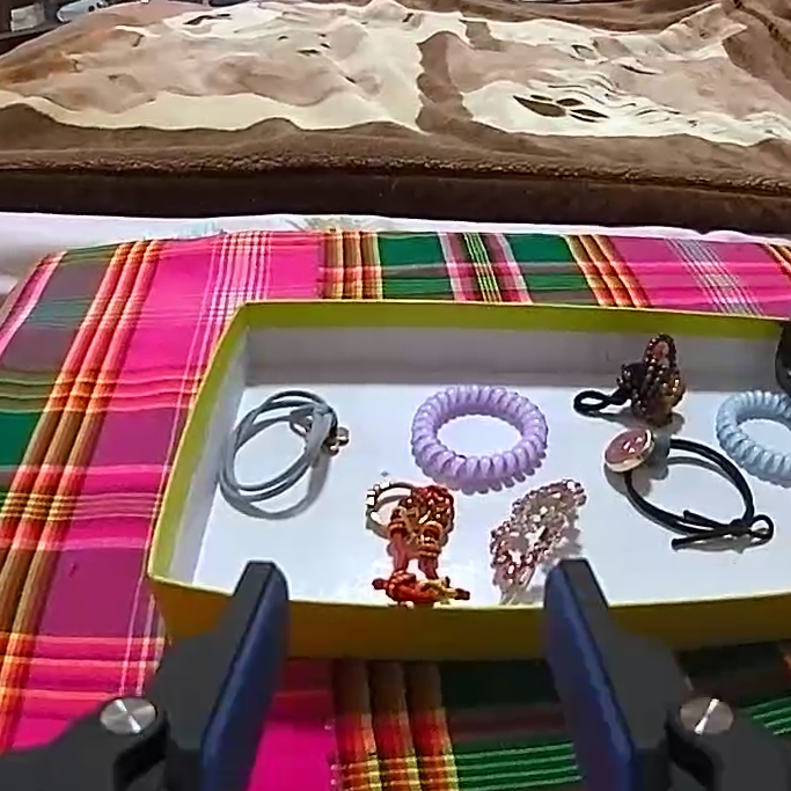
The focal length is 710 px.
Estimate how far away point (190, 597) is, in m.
0.181
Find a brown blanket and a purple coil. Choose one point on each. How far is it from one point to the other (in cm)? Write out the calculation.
Brown blanket: at (90, 114), depth ≈ 70.1 cm
Purple coil: at (452, 469), depth ≈ 25.5 cm
Offset in the image plane ≈ 51.0 cm
Depth offset = 70.1 − 25.5 = 44.6 cm
Straight-line distance = √(offset in the image plane² + depth offset²) = √(51.0² + 44.6²) = 67.8 cm
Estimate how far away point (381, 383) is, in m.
0.301
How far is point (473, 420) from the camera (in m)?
0.285
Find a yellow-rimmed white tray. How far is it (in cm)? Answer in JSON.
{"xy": [374, 359], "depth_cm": 30.6}
